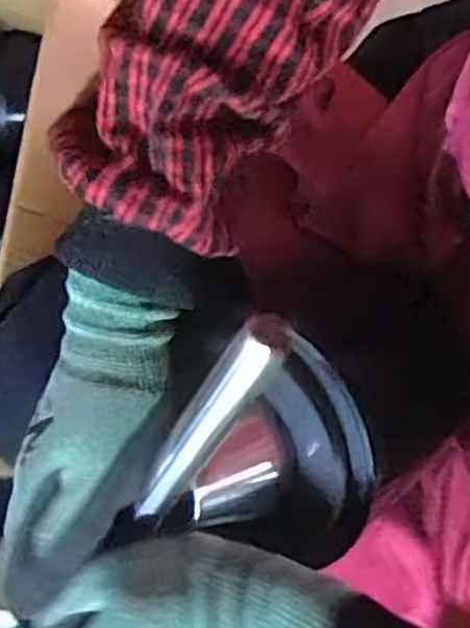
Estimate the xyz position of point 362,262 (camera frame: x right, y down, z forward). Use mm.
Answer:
(75, -31, 449)

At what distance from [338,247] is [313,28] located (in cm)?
15.7

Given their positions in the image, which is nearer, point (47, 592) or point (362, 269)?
point (47, 592)

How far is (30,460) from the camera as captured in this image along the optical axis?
0.317m

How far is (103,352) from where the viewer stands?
1.023 feet

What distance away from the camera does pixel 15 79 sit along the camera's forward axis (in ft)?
2.201

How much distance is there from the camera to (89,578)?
29.2cm

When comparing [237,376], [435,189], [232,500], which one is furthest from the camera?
[435,189]

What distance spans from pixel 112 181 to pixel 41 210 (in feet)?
0.955

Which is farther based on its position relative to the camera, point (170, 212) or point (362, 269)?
point (362, 269)

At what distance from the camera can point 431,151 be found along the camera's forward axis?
17.18 inches

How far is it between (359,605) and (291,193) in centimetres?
23.4

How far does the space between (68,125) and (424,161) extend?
0.214 metres

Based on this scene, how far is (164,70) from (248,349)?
4.51 inches

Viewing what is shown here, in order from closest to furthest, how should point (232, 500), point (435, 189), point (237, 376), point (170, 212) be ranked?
point (237, 376), point (170, 212), point (232, 500), point (435, 189)

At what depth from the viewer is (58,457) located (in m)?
0.303

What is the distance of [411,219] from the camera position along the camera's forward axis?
0.443m

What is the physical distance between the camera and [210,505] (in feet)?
1.071

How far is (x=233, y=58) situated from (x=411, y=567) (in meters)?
0.316

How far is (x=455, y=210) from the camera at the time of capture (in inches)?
17.34

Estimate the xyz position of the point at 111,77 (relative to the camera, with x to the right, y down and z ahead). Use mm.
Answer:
(-50, -97, 301)

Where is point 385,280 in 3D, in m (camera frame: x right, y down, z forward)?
(0.088, -0.020, 0.452)
